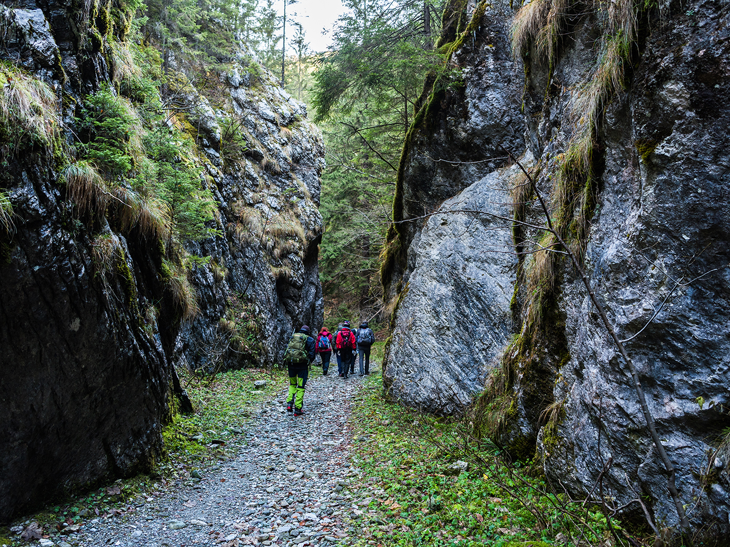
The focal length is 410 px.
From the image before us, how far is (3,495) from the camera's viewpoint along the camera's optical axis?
4410mm

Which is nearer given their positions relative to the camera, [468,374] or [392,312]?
[468,374]

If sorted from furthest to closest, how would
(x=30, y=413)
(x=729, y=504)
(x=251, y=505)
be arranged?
(x=251, y=505) → (x=30, y=413) → (x=729, y=504)

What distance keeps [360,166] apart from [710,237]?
20.8m

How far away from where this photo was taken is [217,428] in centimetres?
848

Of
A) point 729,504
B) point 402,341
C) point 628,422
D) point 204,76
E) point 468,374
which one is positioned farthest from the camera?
point 204,76

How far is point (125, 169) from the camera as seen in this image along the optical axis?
243 inches

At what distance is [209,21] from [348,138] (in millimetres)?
10826

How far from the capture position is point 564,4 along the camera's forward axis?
5.70 m

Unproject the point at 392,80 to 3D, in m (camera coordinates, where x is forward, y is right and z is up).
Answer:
(12.14, 0.84, 5.78)

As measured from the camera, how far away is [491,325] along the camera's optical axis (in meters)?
7.98

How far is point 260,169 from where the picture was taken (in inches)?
796

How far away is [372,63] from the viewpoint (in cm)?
1214

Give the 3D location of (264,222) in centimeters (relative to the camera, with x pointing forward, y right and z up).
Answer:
(1849, -456, 231)

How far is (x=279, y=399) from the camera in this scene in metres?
11.8

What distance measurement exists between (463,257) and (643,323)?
553cm

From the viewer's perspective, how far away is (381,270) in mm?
14518

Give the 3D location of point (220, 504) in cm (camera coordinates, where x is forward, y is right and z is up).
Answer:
(555, -197, -314)

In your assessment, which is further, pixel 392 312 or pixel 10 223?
pixel 392 312

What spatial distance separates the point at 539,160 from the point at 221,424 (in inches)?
321

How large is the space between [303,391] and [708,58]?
9.26 meters

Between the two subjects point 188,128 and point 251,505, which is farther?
point 188,128

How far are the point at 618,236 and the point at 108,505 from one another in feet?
22.1
